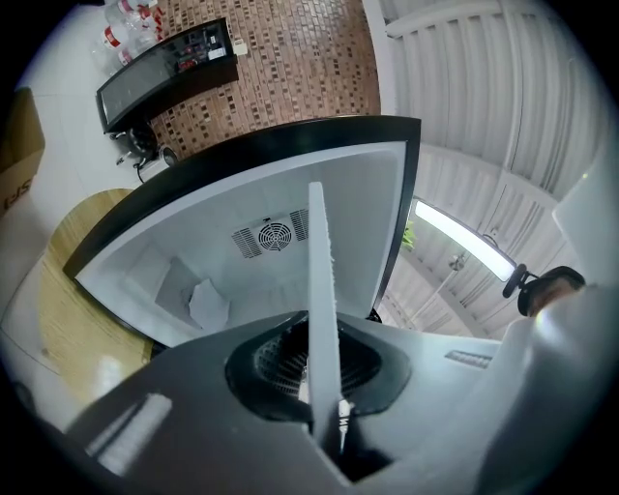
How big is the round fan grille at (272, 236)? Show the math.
Physical size ≈ 7.5 cm
Endpoints: (258, 236), (291, 236)
Size in the image = 291 − 258 = 33 px
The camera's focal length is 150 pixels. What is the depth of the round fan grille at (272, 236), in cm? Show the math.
Depth = focal length × physical size ÷ size in the image = 150 × 7.5 ÷ 33 = 34.1 cm
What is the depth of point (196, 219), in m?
0.246
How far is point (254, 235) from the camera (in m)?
0.311
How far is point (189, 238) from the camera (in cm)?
26.2
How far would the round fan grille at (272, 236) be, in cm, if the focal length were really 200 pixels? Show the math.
Depth = focal length × physical size ÷ size in the image = 200 × 7.5 ÷ 33 = 45.5 cm
